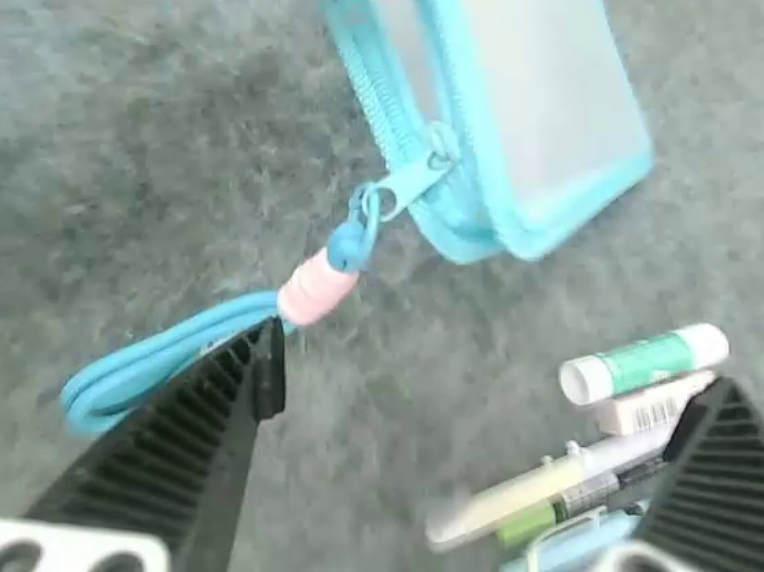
Q1. Planning a pinch grasp on the glue stick located at column 591, row 379: how wide is it? Report lengths in metres.
A1. Looks like 0.019 m.

